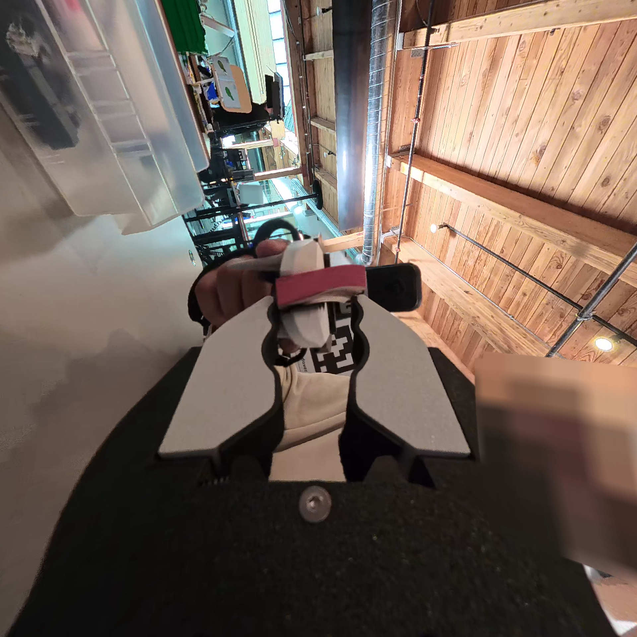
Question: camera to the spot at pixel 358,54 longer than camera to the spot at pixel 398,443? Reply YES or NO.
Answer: YES.

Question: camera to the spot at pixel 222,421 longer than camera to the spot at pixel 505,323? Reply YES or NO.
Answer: NO.

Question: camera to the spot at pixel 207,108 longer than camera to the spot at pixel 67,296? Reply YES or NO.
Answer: YES.

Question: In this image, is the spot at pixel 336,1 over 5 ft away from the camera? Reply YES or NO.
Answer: YES.

